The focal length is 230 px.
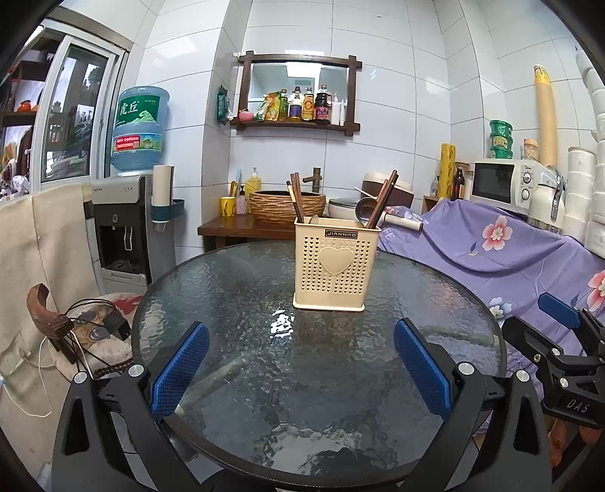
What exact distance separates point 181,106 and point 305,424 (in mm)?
1254

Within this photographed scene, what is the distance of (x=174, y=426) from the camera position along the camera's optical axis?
6.35 inches

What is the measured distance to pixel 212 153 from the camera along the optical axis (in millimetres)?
1049

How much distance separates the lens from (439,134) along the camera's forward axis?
1.25 metres

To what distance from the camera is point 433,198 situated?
50.49 inches

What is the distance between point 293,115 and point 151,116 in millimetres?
776

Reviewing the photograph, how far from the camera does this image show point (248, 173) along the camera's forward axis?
4.423ft

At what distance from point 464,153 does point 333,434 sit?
5.296 ft

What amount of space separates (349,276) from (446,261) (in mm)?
673

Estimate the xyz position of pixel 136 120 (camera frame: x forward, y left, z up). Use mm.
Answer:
(652, 686, 553)

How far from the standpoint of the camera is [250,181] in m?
1.30

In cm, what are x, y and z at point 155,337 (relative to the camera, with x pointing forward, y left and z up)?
(29.1, 22.9, -12.9)

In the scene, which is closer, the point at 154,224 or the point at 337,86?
the point at 154,224

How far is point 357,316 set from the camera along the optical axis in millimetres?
400

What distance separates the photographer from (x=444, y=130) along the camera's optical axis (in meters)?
1.24

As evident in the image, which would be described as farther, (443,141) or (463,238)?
(443,141)

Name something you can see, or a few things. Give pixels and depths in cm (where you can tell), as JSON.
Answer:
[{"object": "table", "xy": [340, 397], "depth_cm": 23.2}, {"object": "utensil holder", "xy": [336, 262], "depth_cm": 38.3}, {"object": "cloth", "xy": [510, 257]}, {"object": "chopsticks", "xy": [382, 202], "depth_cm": 38.7}]

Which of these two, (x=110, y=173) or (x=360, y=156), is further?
(x=360, y=156)
